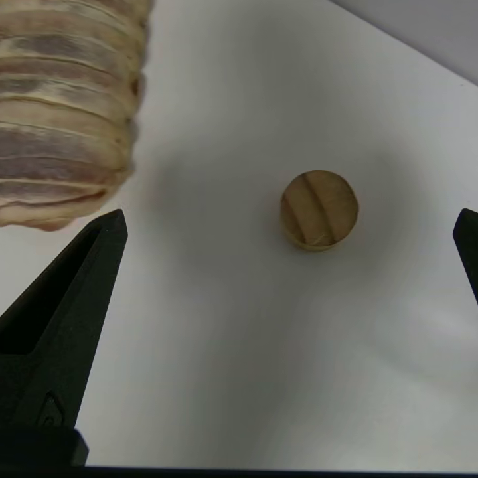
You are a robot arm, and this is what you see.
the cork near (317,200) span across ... 3.3cm
